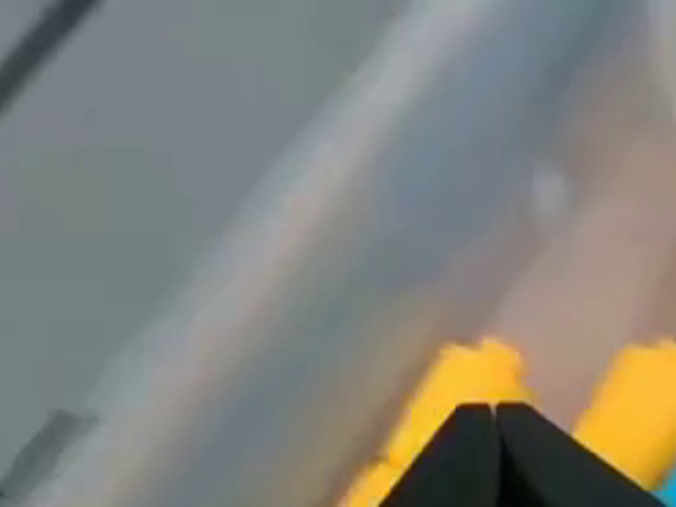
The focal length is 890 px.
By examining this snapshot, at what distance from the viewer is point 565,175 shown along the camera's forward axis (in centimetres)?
17.7

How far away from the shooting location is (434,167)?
182 mm

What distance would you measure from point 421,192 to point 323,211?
20 mm

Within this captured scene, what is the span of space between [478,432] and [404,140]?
0.102m

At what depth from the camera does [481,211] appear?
17.7 centimetres

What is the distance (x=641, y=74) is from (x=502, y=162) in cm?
3.5

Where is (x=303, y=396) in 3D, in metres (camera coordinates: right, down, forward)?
(-0.006, 0.027, 0.167)

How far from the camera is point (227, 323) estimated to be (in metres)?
0.177

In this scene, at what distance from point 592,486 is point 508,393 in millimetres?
67

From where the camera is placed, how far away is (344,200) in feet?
0.600

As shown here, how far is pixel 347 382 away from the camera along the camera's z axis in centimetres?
16.6

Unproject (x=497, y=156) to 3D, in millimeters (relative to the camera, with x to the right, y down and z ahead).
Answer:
(33, -20, 181)

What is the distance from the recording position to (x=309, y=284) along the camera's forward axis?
0.579 ft

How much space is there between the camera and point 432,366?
0.542ft

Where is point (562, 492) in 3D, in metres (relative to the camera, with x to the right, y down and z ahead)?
(0.020, 0.021, 0.077)

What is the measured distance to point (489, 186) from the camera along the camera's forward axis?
0.179 m
